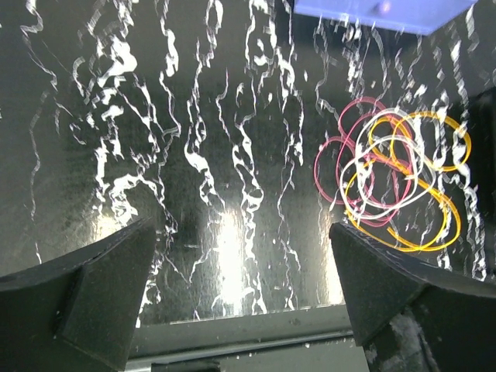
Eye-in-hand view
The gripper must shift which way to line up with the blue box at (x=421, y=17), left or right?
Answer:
Right
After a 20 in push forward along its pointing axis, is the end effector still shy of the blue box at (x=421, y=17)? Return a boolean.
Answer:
False
